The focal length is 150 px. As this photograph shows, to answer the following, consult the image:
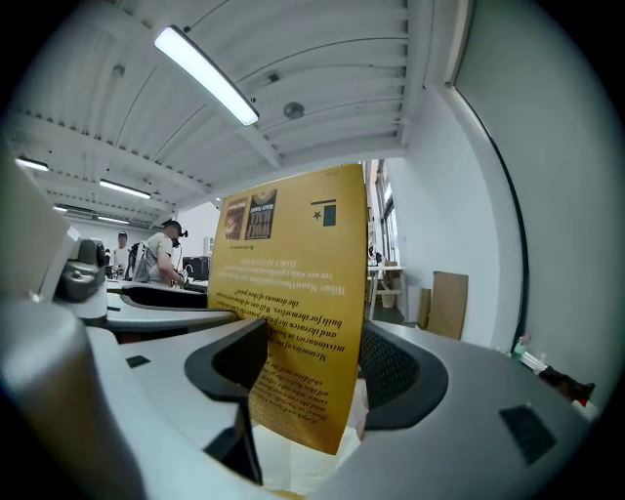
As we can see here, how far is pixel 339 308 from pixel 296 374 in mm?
63

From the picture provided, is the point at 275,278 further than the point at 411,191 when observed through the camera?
No

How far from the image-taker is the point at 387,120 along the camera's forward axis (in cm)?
141.4

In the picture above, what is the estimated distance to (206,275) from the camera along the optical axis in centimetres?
351.3

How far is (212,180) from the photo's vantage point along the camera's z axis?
253.9 centimetres

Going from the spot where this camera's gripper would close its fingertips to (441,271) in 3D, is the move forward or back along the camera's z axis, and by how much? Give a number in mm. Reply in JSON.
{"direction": "forward", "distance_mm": 1088}

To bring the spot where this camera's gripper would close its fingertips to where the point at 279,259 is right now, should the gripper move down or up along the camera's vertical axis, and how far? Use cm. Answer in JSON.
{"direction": "up", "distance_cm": 4.5}

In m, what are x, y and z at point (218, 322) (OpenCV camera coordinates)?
(-0.069, 0.056, 0.093)

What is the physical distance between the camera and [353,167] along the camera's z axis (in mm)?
101

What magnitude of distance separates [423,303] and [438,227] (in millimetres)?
945

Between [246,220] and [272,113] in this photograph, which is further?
[272,113]

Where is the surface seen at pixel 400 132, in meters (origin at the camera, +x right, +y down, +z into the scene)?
(1.166, -1.511, 1.470)

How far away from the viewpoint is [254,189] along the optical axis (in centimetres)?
12.5

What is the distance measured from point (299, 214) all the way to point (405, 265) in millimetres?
2833

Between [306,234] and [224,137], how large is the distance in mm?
2399

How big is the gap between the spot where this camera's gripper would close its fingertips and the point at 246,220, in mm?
93

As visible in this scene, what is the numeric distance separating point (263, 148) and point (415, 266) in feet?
8.909

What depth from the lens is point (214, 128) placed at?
1370 mm

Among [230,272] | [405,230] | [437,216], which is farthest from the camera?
[405,230]

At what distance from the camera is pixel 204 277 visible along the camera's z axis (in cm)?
343.4

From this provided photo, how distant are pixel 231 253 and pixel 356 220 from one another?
0.348 feet

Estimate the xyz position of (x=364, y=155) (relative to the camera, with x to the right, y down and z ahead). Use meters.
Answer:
(0.753, -1.307, 1.840)

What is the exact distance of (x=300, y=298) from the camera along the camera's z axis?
9.7 centimetres

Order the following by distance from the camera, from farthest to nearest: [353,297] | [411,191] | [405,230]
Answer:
[405,230] → [411,191] → [353,297]

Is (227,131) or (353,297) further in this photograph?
(227,131)

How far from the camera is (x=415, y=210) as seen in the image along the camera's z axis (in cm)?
178.5

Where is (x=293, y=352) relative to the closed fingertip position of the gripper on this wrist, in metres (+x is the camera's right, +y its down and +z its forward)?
(-0.006, 0.021, -0.014)
